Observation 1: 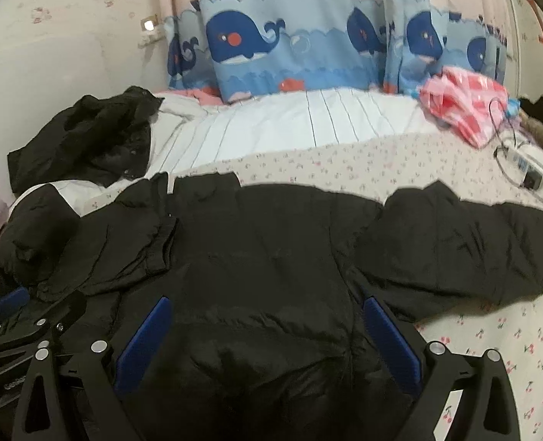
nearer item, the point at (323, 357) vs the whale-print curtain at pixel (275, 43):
The point at (323, 357)
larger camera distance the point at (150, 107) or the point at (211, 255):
The point at (150, 107)
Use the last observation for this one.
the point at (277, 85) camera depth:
0.82 metres
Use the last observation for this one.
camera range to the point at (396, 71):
0.68 metres
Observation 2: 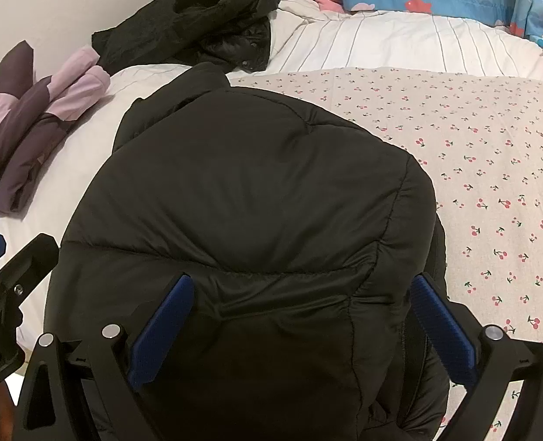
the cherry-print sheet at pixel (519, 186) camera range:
0.24 metres
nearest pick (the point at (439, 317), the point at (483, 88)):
The point at (439, 317)
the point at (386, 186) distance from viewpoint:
0.14 metres
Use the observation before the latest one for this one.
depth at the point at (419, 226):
0.23 metres
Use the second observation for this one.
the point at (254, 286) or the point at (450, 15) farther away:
The point at (450, 15)
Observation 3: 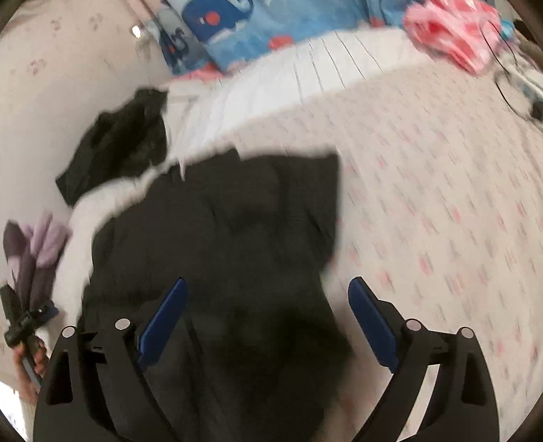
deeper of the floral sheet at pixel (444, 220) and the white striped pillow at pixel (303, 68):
The white striped pillow
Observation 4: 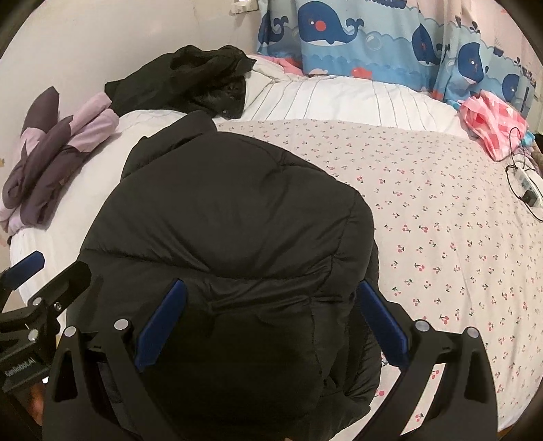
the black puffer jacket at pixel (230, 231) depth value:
0.14 metres
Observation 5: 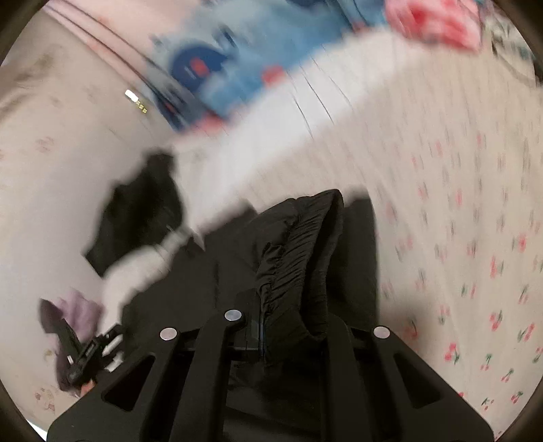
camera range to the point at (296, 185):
0.33 metres
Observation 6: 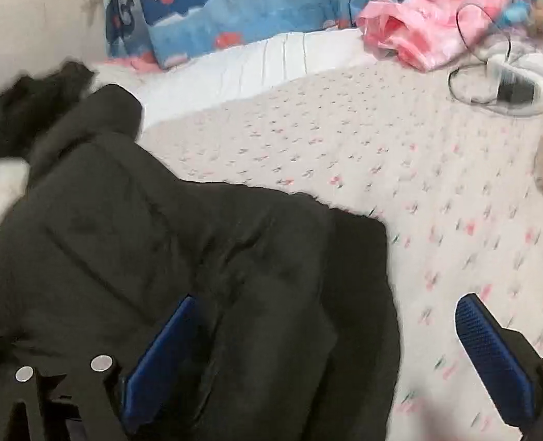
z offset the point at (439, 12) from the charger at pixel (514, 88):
0.20 metres
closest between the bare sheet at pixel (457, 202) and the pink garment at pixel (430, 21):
The bare sheet
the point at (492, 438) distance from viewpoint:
0.13 metres
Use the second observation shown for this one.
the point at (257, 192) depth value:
0.14 metres
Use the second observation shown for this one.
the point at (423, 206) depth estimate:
0.14 metres
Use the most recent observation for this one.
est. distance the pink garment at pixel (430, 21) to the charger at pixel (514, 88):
0.33 metres
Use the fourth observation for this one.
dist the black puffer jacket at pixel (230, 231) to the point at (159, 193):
0.07 metres
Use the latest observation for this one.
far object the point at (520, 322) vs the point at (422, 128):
The point at (422, 128)
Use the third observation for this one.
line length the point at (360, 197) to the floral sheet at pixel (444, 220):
0.10 metres
